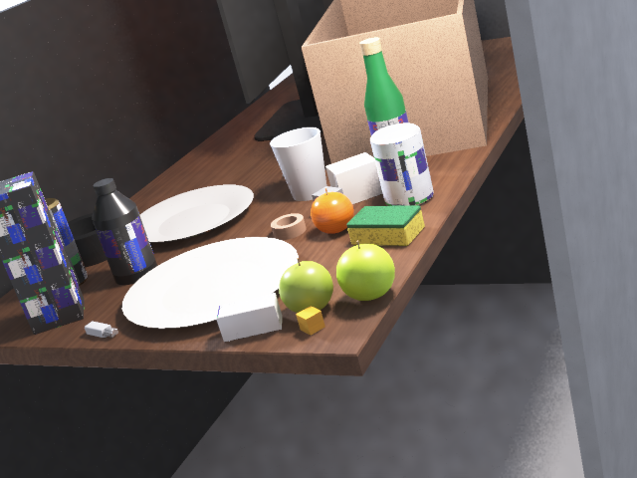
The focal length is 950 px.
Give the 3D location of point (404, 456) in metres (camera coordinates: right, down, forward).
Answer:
(0.173, 0.436, 1.905)

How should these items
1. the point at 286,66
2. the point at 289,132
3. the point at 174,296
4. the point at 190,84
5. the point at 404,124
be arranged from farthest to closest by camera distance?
the point at 190,84
the point at 286,66
the point at 289,132
the point at 404,124
the point at 174,296

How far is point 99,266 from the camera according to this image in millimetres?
1492

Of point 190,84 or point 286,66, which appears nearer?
point 286,66

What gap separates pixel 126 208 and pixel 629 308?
2.293 feet

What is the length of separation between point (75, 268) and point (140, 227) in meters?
0.128

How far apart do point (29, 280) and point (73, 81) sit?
25.06 inches

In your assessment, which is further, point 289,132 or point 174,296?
point 289,132

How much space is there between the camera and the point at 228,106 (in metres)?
2.291

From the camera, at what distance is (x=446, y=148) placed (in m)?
1.562

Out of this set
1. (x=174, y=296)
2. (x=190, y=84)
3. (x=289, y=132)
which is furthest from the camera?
(x=190, y=84)

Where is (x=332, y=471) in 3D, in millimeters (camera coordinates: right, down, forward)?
(29, 469, 1919)

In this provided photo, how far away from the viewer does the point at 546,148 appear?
2.769 ft

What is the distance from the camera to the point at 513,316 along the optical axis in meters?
2.284

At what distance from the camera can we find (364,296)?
1.143 meters

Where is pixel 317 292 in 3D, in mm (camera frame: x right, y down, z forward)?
(-2, 64, 1143)

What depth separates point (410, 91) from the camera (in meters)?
1.529

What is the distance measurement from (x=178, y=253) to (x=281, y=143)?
24.8cm

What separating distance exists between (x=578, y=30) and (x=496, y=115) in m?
0.717

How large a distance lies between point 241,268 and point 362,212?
0.188 meters

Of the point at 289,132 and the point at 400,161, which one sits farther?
the point at 289,132

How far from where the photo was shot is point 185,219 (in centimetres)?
157.3

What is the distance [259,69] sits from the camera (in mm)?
1732
